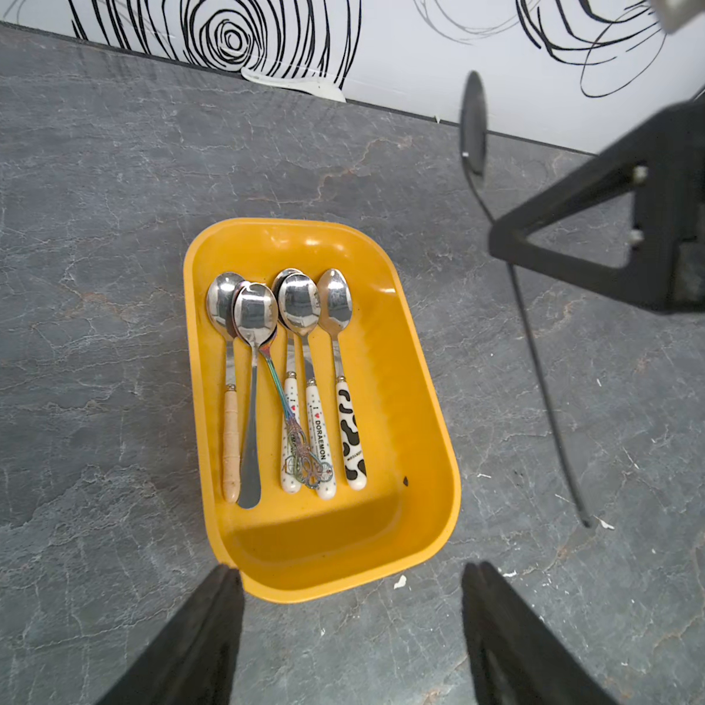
Q1. what depth is the small steel spoon located at [255, 304] at
[inches] Roughly is fine.
A1. 13 in

Q2. Checking alignment with the small steel spoon located at [255, 304]: does the arm go left or right?
A2. left

